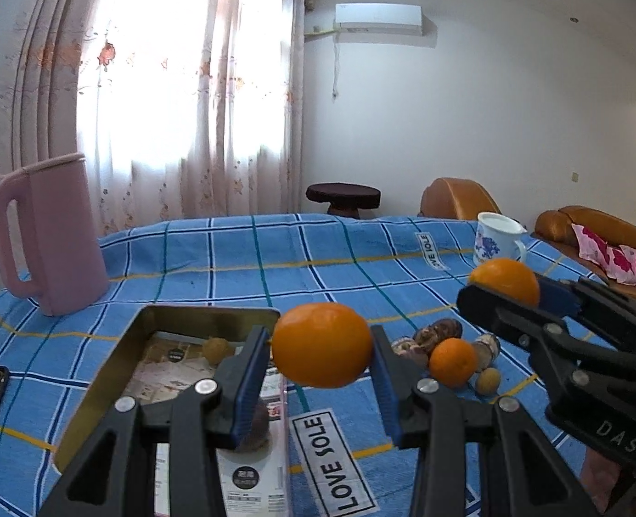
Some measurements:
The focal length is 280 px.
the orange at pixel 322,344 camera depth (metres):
0.09
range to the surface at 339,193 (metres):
2.12
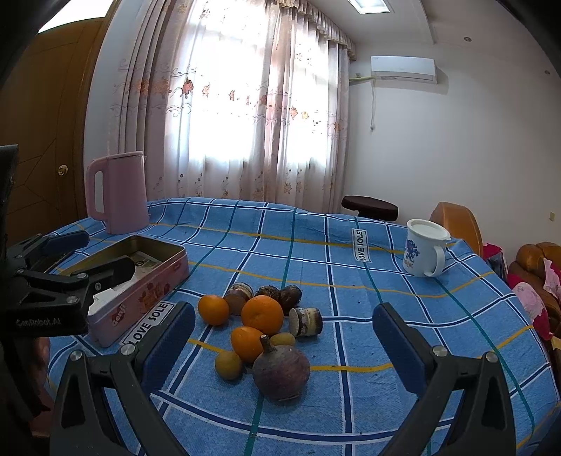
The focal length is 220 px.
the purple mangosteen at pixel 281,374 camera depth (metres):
0.14
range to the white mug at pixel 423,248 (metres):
0.35
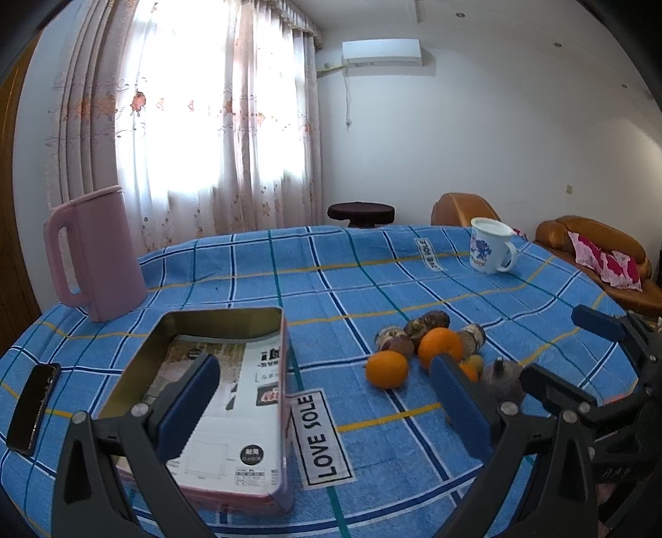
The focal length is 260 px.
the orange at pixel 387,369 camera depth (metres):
0.21
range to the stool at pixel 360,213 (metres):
2.04
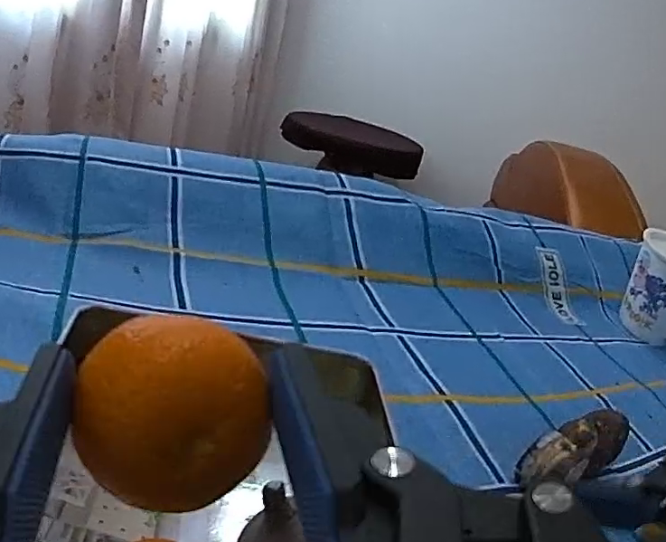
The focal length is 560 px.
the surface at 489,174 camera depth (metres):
2.57
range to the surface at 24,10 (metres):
0.99
